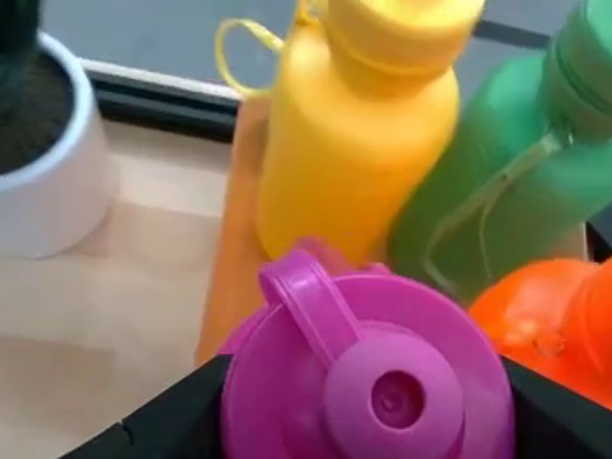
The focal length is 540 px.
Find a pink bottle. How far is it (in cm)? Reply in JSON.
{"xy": [368, 433], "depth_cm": 7.4}
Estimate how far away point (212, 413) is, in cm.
8.2
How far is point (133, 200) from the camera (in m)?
0.313
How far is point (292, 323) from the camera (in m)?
0.085
